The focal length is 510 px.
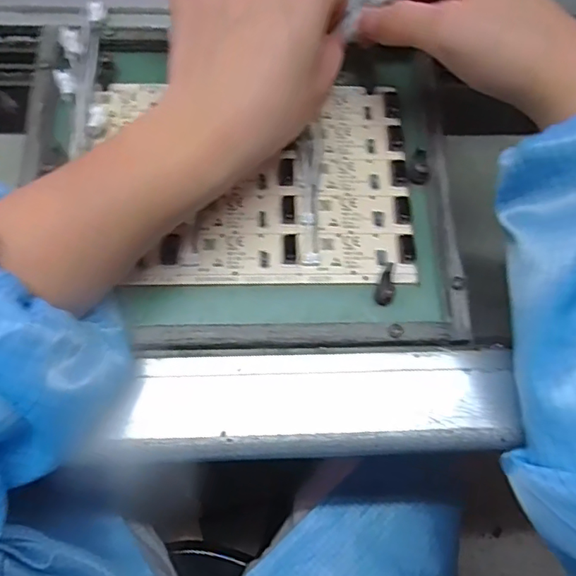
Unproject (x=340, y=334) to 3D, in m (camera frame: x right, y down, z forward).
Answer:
(0.027, 0.024, 0.263)

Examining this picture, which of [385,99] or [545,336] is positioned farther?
[385,99]

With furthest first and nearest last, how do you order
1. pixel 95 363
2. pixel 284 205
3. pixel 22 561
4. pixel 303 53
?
pixel 22 561 → pixel 284 205 → pixel 303 53 → pixel 95 363

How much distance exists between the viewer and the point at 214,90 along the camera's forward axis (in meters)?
0.232

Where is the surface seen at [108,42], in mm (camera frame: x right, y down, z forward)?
(-109, -149, 311)

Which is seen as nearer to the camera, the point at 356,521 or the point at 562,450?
the point at 562,450

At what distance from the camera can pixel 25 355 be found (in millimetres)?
180

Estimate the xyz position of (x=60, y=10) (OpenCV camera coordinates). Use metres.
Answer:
(-0.141, -0.172, 0.318)

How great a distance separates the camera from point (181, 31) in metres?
0.245

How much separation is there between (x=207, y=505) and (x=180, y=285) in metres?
0.568

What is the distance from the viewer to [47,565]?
386mm

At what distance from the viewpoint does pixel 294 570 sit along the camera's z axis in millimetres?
403

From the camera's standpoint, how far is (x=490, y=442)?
0.252 metres

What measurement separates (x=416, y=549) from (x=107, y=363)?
34.0 centimetres

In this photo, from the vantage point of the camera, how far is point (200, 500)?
0.742m

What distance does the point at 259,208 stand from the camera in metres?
0.293

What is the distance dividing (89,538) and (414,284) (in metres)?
0.324

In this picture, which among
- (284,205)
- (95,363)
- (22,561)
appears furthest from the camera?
(22,561)

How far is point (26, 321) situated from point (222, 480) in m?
0.643

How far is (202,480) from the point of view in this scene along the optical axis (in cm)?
74.9

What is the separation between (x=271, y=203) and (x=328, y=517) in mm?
281

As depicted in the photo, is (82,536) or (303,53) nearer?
(303,53)

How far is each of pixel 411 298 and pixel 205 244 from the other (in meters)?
0.118
